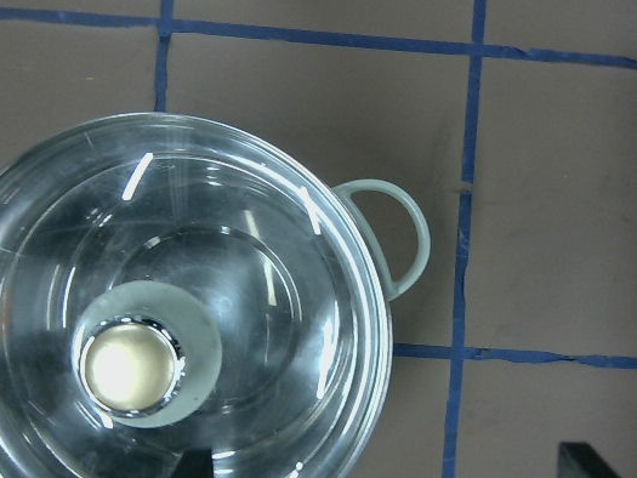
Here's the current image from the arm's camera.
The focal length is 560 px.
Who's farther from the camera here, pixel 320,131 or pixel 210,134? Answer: Pixel 320,131.
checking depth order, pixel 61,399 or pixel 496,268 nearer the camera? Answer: Pixel 61,399.
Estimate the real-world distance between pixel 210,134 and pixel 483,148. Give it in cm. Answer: About 22.5 cm.
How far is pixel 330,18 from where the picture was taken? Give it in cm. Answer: About 43.3 cm.
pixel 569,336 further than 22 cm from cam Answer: Yes.
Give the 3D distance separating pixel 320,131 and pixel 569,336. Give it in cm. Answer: About 25.1 cm.
